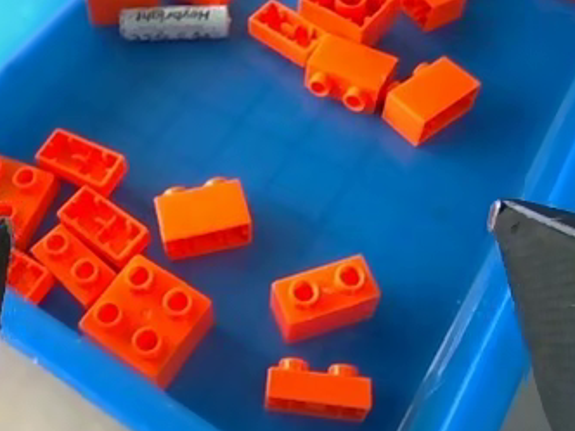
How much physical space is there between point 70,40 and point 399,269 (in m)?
0.163

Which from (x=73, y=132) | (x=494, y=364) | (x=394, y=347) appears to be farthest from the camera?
(x=73, y=132)

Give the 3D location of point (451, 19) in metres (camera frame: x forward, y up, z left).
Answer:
(0.286, 0.079, -0.065)

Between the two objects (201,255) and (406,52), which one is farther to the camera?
(406,52)

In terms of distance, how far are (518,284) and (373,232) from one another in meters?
0.137

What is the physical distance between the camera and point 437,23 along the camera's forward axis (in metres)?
0.283

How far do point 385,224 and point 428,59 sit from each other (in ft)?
0.253

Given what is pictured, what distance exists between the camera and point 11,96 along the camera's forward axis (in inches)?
10.32

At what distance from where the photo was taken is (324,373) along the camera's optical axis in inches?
7.93

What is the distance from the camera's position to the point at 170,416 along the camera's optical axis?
0.154 metres

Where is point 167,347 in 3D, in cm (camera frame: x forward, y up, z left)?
(19.9, -3.9, 3.5)

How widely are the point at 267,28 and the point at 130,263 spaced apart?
0.115 meters

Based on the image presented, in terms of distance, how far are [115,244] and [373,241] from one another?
8.7 cm

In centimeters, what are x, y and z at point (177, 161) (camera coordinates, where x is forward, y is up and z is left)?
(25.0, 2.0, 4.1)

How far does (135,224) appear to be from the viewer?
22.4cm

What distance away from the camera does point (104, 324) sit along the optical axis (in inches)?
7.74

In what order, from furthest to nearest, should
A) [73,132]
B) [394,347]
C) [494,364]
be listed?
[73,132] > [394,347] > [494,364]

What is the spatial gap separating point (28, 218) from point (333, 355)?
0.111 metres

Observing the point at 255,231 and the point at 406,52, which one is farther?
the point at 406,52

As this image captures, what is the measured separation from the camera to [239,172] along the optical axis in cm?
24.9

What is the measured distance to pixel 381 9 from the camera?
0.875 feet

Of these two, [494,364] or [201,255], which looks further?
[201,255]

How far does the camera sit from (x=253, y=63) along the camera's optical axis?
274 millimetres
